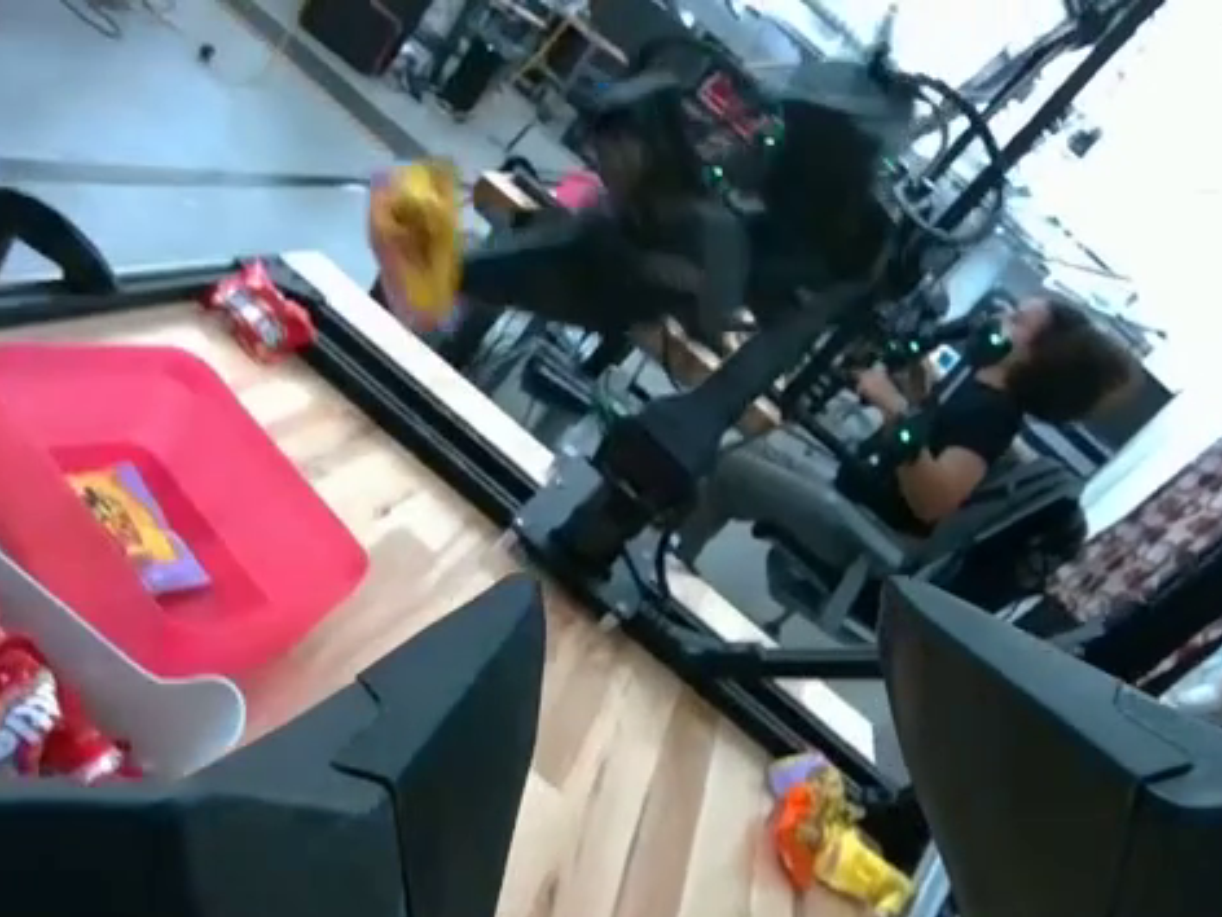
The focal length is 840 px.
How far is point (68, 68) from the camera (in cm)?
273.4
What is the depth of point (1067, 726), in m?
0.068
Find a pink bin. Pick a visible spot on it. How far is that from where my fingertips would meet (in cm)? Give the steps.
Where the fingertips would meet: pixel (722, 620), depth ~ 11.0 cm
Pink bin: pixel (73, 410), depth ~ 45.3 cm
Ahead = object depth - fingertip depth = 45.3 - 11.0 = 34.3 cm
Right of the fingertips ~ -32.1 cm
Down from the fingertips ~ -5.3 cm
Distance = sqrt(ahead**2 + right**2 + down**2) = sqrt(34.3**2 + (-32.1)**2 + (-5.3)**2) = 47.3 cm
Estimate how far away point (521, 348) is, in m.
2.815
